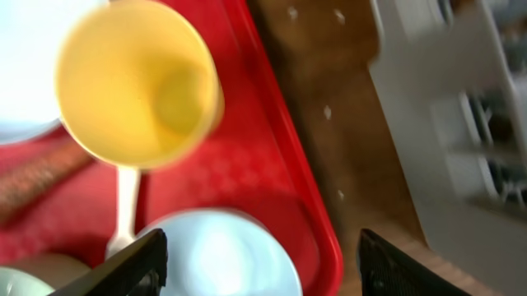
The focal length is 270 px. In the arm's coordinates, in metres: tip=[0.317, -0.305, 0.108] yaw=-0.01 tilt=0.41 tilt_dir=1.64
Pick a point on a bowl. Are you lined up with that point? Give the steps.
Bowl: at (229, 260)
Spot straight below the gripper: (268, 185)
Offset right in the picture: about -0.029 m
Offset up in the picture: about -0.056 m
Picture right, in the arm's axes = (cos(yaw), sin(yaw)) = (cos(-0.01), sin(-0.01)) = (1.000, -0.010)
Picture up, in the arm's axes = (-sin(yaw), cos(yaw)) = (0.010, 1.000)
Move = offset right * picture right + offset up * picture up = -0.029 * (1.000, -0.010) + (-0.056) * (0.010, 1.000) = (-0.030, -0.056) m
New position = tip + move = (0.317, -0.305) + (-0.030, -0.056) = (0.287, -0.361) m
Length of the move = sqrt((-0.030)^2 + (-0.056)^2) = 0.064 m
Lined up (within 0.02 m)? 0.064 >= 0.02, so no
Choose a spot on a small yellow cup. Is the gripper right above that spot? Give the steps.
Small yellow cup: at (128, 110)
Spot straight below the gripper: (268, 185)
Offset right in the picture: about -0.082 m
Offset up in the picture: about 0.052 m
Picture right, in the arm's axes = (cos(yaw), sin(yaw)) = (cos(-0.01), sin(-0.01)) = (1.000, -0.010)
Picture up, in the arm's axes = (-sin(yaw), cos(yaw)) = (0.010, 1.000)
Move = offset right * picture right + offset up * picture up = -0.082 * (1.000, -0.010) + 0.052 * (0.010, 1.000) = (-0.081, 0.053) m
New position = tip + move = (0.317, -0.305) + (-0.081, 0.053) = (0.236, -0.252) m
Length of the move = sqrt((-0.081)^2 + 0.053^2) = 0.097 m
Lined up (within 0.02 m)? 0.097 >= 0.02, so no
